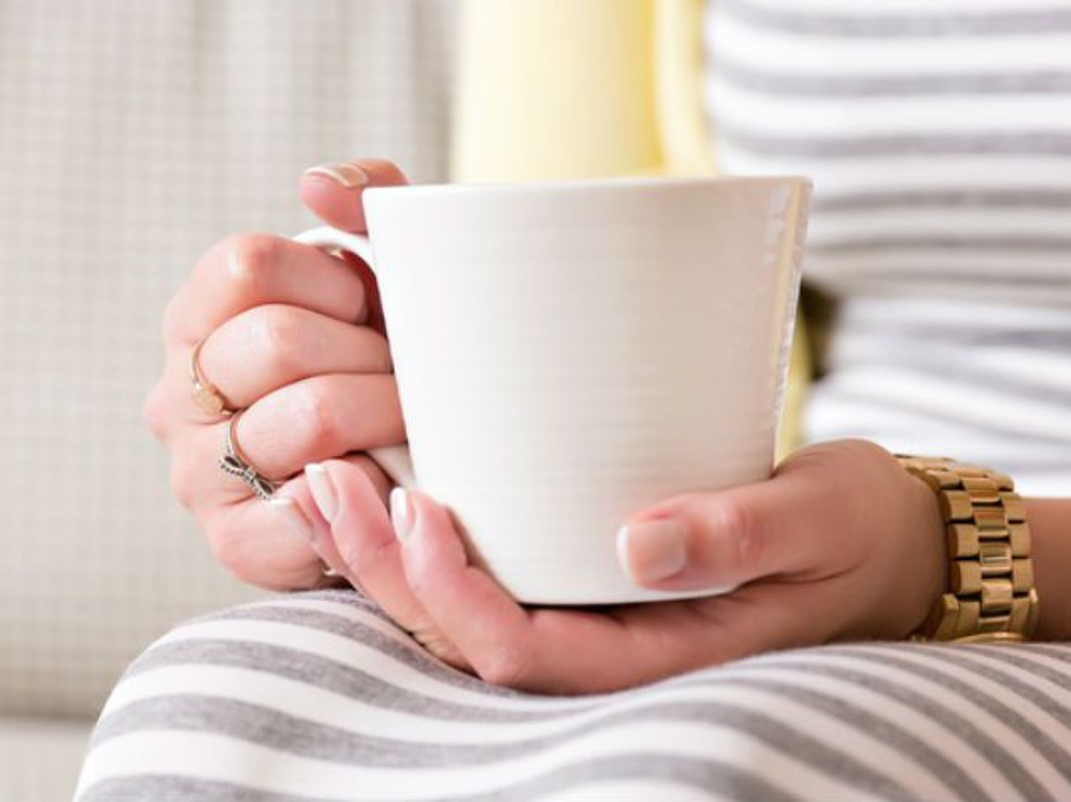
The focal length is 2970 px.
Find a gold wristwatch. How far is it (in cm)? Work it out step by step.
Location: (979, 556)
Edges: (962, 463), (994, 640)
Apparent size = √((994 − 962)² + (640 − 463)²) = 180 px
True size ≈ 4.2 cm
Distance = focal length × true size / apparent size = 2970 × 4.2 / 180 = 69.3 cm
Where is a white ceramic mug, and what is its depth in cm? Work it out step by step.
Location: (581, 354)
Edges: (390, 470), (803, 223)
Apparent size = √((803 − 390)² + (470 − 223)²) = 481 px
True size ≈ 10.1 cm
Distance = focal length × true size / apparent size = 2970 × 10.1 / 481 = 62.4 cm
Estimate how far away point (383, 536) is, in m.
0.669
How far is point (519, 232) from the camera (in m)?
0.608
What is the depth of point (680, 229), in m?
0.608
